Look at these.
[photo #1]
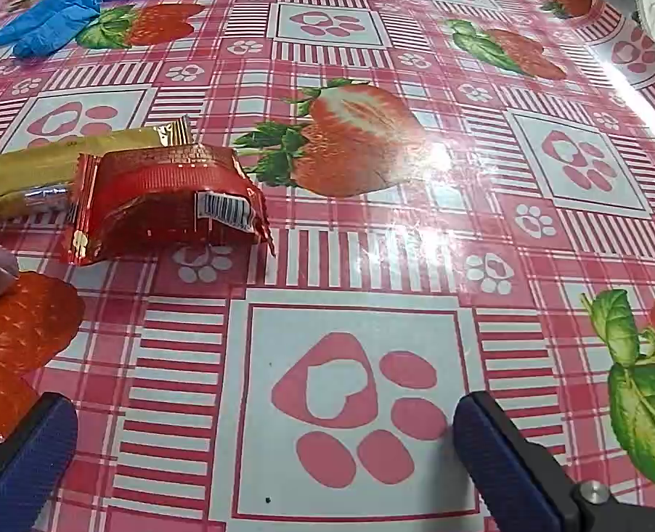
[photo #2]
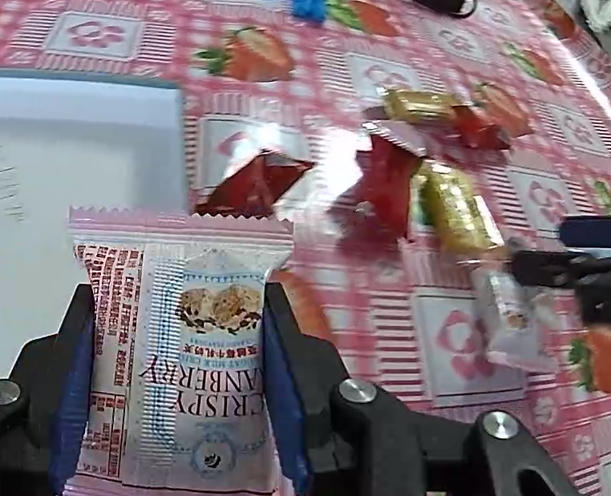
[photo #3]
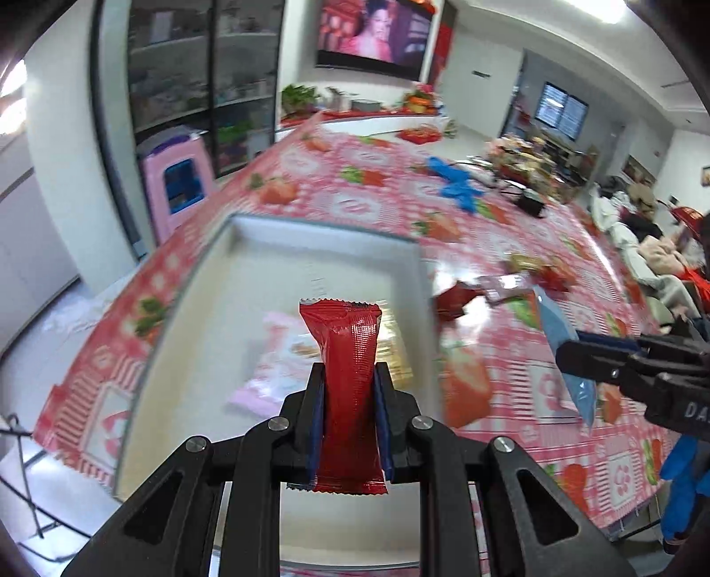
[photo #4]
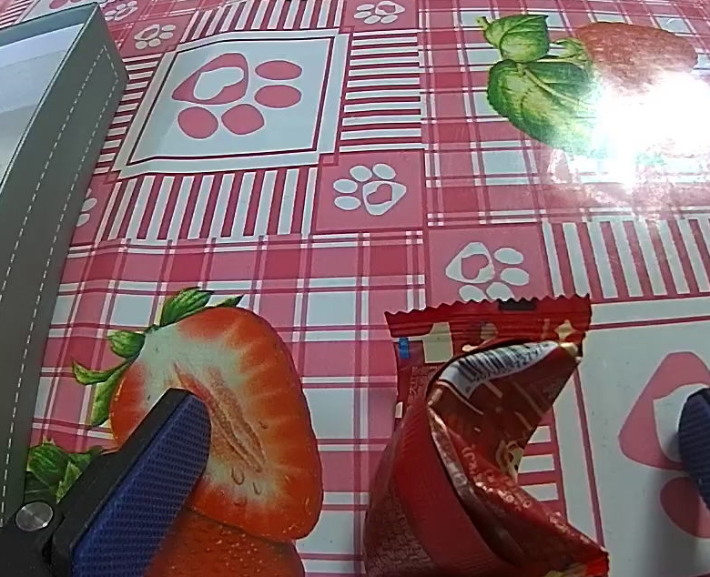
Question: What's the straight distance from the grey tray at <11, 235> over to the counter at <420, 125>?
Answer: about 118 mm

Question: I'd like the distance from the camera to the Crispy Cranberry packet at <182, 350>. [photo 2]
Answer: about 104 mm

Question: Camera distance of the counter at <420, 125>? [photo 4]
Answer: about 159 mm

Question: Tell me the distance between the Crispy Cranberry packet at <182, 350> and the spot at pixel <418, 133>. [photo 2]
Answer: about 315 mm

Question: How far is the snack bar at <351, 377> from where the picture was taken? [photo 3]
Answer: about 109 mm

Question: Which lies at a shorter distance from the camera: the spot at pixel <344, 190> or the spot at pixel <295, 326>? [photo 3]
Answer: the spot at pixel <295, 326>

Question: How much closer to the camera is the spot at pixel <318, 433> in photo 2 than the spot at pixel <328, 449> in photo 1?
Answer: 30 mm

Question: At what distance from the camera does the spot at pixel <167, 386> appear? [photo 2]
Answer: about 100 mm

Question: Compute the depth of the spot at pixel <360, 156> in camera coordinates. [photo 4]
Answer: about 155 mm

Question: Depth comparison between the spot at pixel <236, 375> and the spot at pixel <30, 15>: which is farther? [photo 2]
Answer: the spot at pixel <30, 15>

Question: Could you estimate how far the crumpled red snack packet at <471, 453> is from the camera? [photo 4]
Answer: about 79 mm

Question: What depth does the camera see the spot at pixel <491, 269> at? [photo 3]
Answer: about 329 mm

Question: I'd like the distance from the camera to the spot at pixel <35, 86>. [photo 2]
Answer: about 244 mm

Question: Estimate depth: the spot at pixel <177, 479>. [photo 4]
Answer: about 100 mm

